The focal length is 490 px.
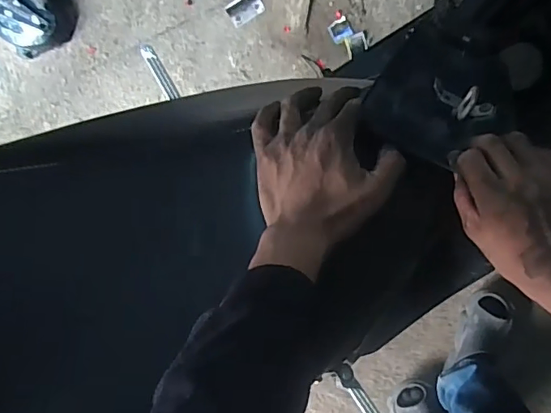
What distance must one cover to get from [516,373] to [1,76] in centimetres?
153.5

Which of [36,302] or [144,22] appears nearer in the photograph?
[36,302]

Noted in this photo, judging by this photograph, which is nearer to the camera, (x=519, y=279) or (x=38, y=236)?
(x=519, y=279)

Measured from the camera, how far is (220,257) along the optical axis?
0.416m

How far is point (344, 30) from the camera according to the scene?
1.214 m

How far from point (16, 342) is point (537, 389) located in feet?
3.436

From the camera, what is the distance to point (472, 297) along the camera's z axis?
1050mm

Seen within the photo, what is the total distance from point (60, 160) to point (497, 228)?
0.400 m

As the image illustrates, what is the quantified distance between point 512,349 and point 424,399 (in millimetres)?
225

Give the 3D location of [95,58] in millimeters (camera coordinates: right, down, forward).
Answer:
(-464, -378, 1400)

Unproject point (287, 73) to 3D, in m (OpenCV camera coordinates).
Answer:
(0.035, -0.320, 1.258)

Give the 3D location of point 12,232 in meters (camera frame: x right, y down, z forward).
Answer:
(-0.231, 0.026, 0.464)

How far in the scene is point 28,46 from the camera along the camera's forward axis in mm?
1411

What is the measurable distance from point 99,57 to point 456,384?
120.5 centimetres

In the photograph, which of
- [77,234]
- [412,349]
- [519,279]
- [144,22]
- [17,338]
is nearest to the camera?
[519,279]

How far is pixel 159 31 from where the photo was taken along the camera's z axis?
1340mm

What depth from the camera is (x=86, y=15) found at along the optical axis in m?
1.422

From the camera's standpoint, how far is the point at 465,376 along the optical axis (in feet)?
3.187

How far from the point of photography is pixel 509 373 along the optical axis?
3.363 feet

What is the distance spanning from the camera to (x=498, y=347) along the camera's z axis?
1.026 metres

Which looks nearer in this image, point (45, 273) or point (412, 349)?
point (45, 273)

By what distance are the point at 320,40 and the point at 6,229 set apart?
944mm

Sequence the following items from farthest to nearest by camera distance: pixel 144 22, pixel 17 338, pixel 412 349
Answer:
pixel 144 22 → pixel 412 349 → pixel 17 338
